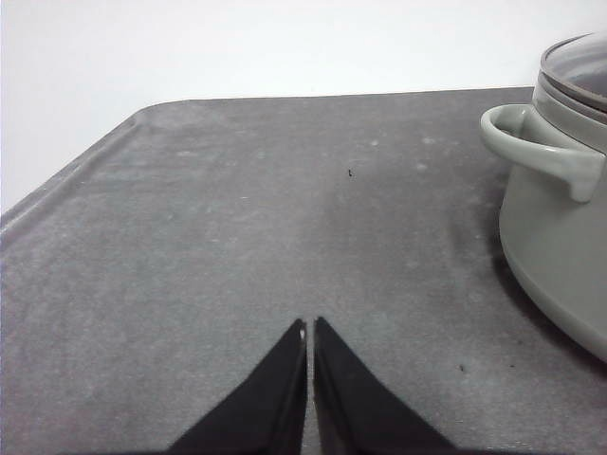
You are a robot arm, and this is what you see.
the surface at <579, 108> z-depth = 8.2 inches
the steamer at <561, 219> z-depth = 8.7 inches
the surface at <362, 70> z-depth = 27.4 inches
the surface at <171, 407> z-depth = 9.6 inches
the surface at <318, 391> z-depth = 4.2 inches
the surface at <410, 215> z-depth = 15.5 inches
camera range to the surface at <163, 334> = 11.4 inches
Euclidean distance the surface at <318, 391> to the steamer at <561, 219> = 6.9 inches
